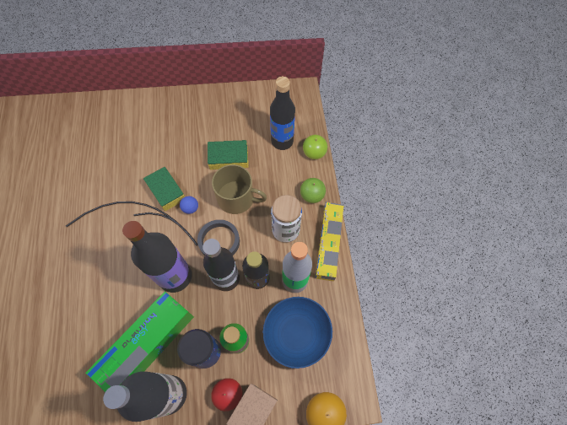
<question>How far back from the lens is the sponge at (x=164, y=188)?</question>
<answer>102.4 cm</answer>
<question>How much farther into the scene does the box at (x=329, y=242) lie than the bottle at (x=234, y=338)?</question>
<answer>15.5 cm</answer>
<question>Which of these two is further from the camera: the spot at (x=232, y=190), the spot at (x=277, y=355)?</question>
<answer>the spot at (x=232, y=190)</answer>
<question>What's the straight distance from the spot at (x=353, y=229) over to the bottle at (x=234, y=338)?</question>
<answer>120.9 cm</answer>
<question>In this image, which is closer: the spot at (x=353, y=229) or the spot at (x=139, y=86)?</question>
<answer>the spot at (x=139, y=86)</answer>
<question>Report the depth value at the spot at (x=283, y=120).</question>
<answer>98.7 cm</answer>
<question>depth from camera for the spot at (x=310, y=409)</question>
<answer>81.2 cm</answer>
